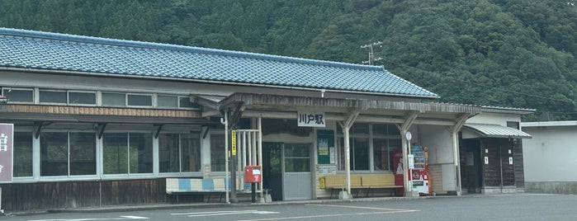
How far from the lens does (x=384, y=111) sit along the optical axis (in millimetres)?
24734

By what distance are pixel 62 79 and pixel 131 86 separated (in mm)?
1957

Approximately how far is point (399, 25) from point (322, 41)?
6.86 meters

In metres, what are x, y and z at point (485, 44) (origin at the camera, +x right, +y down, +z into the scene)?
(14.87, -5.01, 57.19)

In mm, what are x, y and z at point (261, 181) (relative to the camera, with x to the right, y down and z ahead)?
(-765, 2004, 21297)

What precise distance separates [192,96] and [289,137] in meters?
3.78

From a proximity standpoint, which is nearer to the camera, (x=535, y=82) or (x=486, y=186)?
(x=486, y=186)

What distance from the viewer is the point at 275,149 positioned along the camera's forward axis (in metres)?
24.3

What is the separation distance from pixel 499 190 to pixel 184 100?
13.0m

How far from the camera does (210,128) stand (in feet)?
73.7

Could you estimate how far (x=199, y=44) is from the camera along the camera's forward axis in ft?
194

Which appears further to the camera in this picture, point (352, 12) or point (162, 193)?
point (352, 12)

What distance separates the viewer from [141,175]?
21109mm

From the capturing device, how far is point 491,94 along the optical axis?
53.7 meters

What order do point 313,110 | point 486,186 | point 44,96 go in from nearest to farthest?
1. point 44,96
2. point 313,110
3. point 486,186

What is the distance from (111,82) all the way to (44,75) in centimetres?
184

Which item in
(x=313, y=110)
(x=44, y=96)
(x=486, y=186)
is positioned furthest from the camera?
(x=486, y=186)

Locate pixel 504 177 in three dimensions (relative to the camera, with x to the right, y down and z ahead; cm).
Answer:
(815, 254, 2859)

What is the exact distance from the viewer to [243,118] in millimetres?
22891

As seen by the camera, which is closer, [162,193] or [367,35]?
[162,193]

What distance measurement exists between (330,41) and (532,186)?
84.5 ft

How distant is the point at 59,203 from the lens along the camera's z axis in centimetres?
1959

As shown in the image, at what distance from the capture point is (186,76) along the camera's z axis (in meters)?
21.7
